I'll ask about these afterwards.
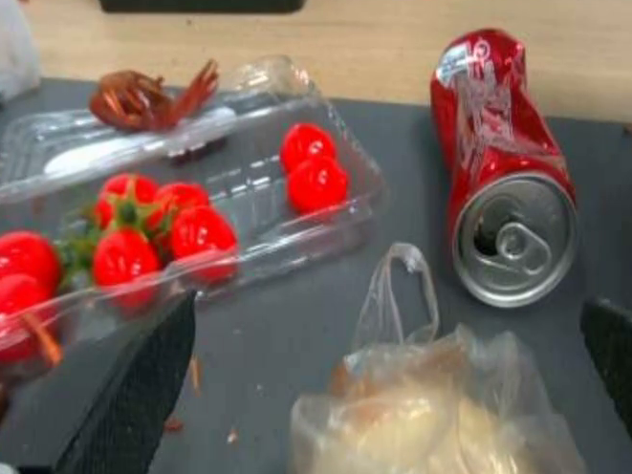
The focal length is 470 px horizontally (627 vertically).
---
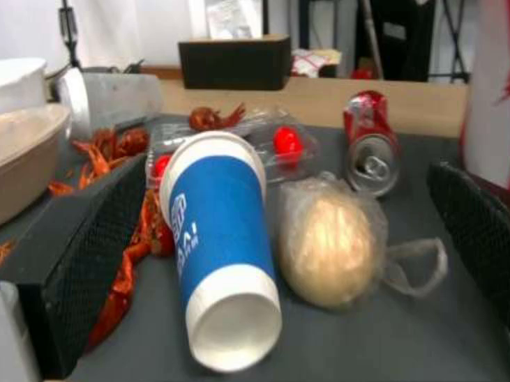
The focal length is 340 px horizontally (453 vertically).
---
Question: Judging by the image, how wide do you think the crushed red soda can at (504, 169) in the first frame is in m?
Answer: 0.052

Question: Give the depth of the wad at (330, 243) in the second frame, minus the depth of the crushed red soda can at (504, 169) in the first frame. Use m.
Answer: 0.049

